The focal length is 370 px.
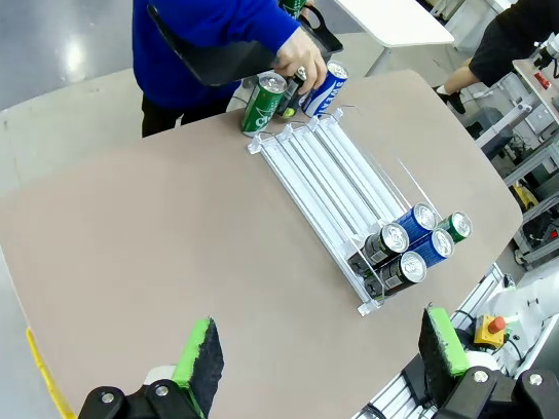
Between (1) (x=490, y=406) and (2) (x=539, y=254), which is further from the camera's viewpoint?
(2) (x=539, y=254)

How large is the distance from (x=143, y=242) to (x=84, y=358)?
19.8 cm

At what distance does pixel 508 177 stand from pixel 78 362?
91.97 inches

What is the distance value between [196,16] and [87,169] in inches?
12.40

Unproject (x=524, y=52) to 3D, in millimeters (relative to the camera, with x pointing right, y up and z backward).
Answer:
(1385, 907, -1668)

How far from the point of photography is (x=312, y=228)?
2.193 ft

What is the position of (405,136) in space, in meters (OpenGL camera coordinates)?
(0.317, 0.187, -0.896)

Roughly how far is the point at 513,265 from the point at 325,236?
220.7 centimetres

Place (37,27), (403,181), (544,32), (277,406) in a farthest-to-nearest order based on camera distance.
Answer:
(37,27), (544,32), (403,181), (277,406)

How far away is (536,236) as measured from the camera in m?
2.165

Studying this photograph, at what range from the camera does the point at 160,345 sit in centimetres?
49.0

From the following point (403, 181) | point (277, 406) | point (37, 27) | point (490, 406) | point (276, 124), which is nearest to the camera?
point (490, 406)

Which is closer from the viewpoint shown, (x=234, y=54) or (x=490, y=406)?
(x=490, y=406)

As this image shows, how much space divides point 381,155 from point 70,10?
2185 mm

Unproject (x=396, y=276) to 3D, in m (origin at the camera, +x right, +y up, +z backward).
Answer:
(0.183, -0.106, -0.562)

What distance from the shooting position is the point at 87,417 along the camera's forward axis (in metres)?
0.086

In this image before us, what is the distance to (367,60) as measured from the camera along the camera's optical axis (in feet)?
8.560

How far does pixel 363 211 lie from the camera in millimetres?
725

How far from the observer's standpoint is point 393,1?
1.331m

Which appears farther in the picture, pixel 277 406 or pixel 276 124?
pixel 276 124

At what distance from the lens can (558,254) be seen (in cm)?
202.6

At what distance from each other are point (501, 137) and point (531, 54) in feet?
1.923

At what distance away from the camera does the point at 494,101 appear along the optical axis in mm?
2919
